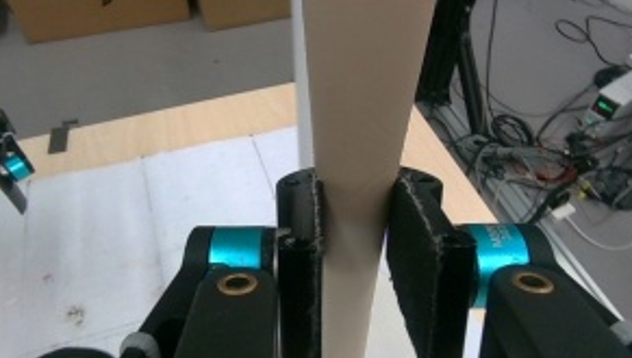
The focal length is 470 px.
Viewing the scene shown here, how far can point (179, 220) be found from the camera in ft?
1.567

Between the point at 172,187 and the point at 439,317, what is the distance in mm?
462

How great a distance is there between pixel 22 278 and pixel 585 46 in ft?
6.606

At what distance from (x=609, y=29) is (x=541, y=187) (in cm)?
99.2

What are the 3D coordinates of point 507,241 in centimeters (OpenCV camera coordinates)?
(3.3, 1.1, 8.2)

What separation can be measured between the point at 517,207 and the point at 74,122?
4.551 ft

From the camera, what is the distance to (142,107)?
158.7 cm

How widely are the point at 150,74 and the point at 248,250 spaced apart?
1761 mm

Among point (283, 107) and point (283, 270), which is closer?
point (283, 270)

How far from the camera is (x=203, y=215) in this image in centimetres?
48.2

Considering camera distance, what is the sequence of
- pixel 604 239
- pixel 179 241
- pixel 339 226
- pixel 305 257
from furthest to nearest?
pixel 604 239
pixel 179 241
pixel 339 226
pixel 305 257

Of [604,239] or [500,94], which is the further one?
[500,94]

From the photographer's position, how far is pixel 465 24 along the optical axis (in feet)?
4.360

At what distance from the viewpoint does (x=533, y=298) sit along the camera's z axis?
0.212 feet

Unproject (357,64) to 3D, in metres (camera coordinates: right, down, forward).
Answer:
(0.007, -0.019, 0.077)

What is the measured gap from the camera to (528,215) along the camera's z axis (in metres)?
1.296

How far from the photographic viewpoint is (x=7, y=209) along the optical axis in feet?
1.594

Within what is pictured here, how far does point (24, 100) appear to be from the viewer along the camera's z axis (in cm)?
160.1

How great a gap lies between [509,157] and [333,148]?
1.410 meters

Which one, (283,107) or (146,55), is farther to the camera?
(146,55)

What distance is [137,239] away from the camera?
1.513 ft

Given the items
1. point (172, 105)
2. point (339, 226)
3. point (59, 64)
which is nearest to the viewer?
point (339, 226)

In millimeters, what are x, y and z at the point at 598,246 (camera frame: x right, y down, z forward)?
(737, 177, 1240)
